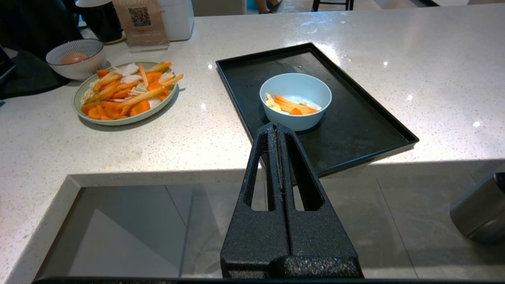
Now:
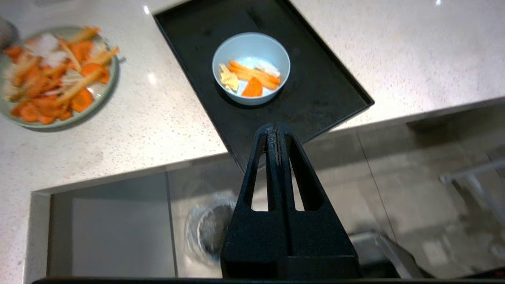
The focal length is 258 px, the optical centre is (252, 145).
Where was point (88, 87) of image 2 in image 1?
[148, 100]
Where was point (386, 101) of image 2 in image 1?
[432, 145]
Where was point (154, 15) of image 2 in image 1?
[217, 61]
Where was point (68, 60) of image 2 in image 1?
[140, 80]
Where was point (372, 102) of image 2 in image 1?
[416, 139]
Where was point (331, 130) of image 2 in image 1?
[372, 162]
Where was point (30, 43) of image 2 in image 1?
[117, 67]
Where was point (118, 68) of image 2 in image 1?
[177, 93]
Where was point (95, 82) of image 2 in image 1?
[155, 97]
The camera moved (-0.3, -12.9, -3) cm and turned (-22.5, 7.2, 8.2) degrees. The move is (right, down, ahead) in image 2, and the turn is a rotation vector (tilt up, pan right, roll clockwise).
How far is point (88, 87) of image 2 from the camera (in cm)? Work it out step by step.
Match in image 1: (148, 100)
Lens distortion: small
With the camera's turn undone = (148, 100) rotated by (22.5, -7.2, -8.2) degrees = (72, -3)
Shift in y = -3 - 87 = -90 px
Pixels from centre = -3 - 145 = -148 px
Depth = (focal length * move down - pixels from centre * move ahead) / shift = (258 * (-12.9) - (-148) * (-3)) / (-90) = (-3328.2 - 444) / (-90) = -3772.2 / (-90) = 41.9 cm
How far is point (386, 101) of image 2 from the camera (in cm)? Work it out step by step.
Match in image 1: (432, 145)
Lens distortion: small
With the camera's turn undone = (432, 145) rotated by (22.5, -7.2, -8.2) degrees = (393, 18)
Shift in y = 18 - 101 = -83 px
Pixels from centre = 18 - 145 = -127 px
Depth = (focal length * move down - pixels from centre * move ahead) / shift = (258 * (-12.9) - (-127) * (-3)) / (-83) = (-3328.2 - 381) / (-83) = -3709.2 / (-83) = 44.7 cm
